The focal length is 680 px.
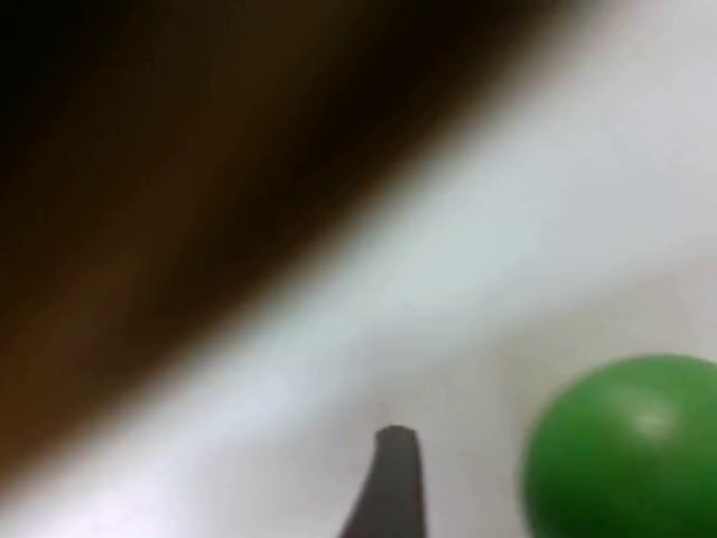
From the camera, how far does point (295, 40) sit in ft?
0.435

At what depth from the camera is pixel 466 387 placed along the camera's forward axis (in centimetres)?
12.9

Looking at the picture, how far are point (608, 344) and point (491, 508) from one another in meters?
0.039

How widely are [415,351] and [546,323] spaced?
26 millimetres

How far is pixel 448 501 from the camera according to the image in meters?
0.129

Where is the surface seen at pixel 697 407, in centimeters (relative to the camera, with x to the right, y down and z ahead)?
(5.2, 1.8, 10.6)

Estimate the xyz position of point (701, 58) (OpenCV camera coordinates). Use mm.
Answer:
(68, -45, 136)

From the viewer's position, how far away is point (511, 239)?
131mm

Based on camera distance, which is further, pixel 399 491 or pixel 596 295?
pixel 596 295

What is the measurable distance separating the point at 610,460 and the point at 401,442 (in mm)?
33

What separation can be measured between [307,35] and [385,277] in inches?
1.94

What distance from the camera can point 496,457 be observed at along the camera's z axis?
0.130m

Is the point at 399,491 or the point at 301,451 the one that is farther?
the point at 301,451

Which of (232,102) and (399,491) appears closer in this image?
(399,491)

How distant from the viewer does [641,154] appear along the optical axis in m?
0.134

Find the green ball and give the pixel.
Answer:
[626,447]

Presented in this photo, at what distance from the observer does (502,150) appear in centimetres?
13.2

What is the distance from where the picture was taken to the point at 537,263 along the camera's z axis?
13.1 cm
